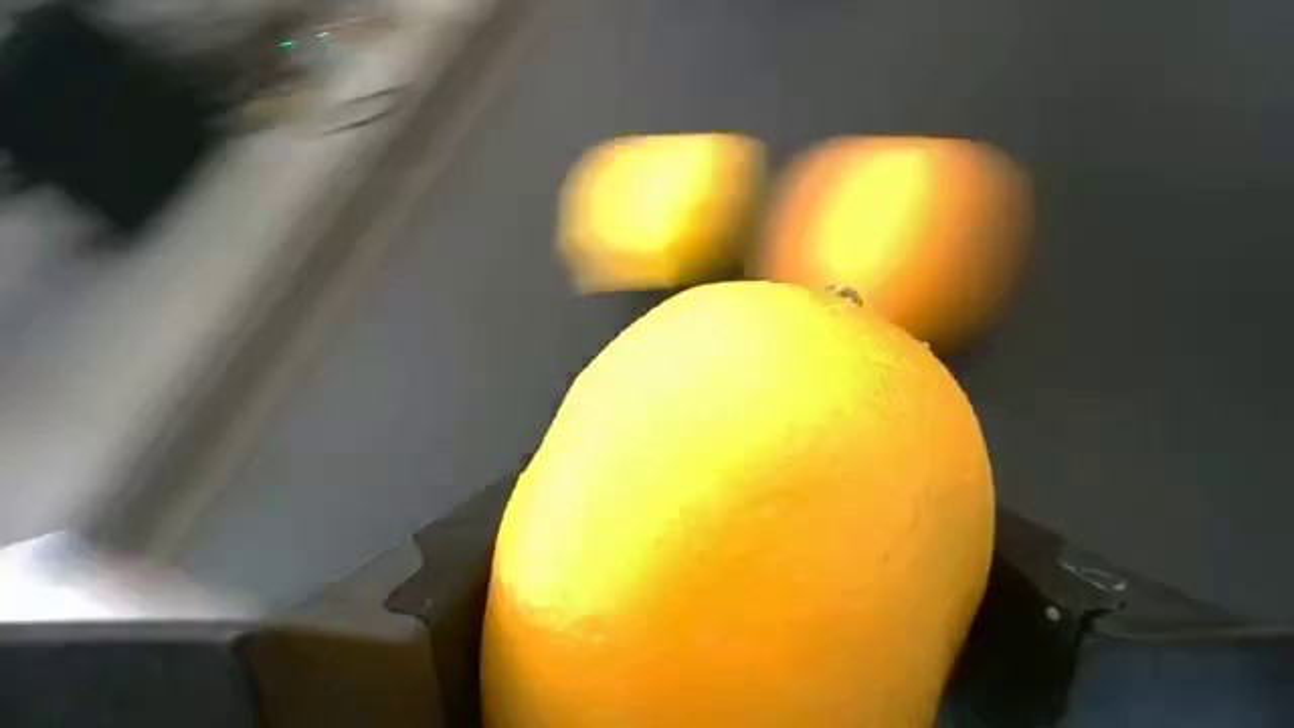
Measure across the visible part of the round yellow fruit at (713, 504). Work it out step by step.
True size: about 5.2 cm
Edge pixels: (508, 504), (991, 504)
Apparent size = 991 - 508 = 483 px
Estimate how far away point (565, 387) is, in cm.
27.4
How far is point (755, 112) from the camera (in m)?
0.311
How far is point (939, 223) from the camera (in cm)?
20.6
